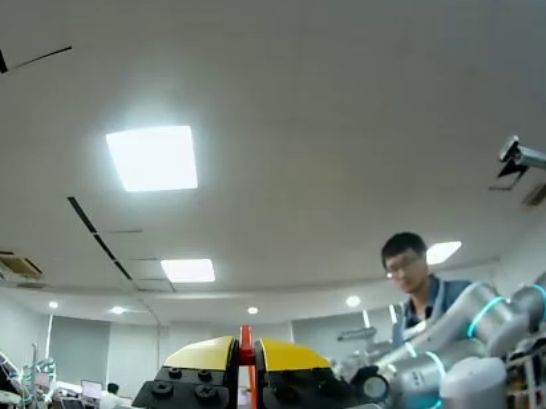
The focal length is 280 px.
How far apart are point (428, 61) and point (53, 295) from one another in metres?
5.493

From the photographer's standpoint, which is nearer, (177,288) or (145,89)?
(145,89)

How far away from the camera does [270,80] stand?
1491 millimetres

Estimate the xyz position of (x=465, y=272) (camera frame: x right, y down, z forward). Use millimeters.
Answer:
(4074, 1357, 4769)

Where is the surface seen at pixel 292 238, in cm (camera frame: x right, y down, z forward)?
(20.9, 35.1, 290.7)

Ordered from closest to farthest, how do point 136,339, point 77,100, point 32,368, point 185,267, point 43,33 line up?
point 43,33
point 77,100
point 32,368
point 185,267
point 136,339

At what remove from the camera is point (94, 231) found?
238.4cm

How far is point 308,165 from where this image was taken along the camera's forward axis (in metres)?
2.088

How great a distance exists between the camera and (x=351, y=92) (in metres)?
1.590

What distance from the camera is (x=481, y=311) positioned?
472 mm

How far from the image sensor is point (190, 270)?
10.446 feet

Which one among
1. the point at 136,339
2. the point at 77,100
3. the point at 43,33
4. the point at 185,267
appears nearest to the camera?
the point at 43,33

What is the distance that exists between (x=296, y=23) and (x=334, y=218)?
1.894 metres

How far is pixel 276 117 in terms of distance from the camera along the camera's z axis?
170.9 cm

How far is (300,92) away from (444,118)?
3.781ft

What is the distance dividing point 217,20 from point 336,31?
2.013 ft

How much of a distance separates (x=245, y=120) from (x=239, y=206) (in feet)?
2.914

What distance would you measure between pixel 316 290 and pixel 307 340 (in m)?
1.529

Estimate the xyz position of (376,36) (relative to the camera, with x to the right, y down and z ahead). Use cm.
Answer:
(58.5, -92.7, 127.7)

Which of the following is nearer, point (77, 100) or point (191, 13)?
point (191, 13)

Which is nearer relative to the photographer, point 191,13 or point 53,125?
point 191,13

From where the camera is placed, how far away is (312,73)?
1475 mm

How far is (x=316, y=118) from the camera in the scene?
5.732 ft
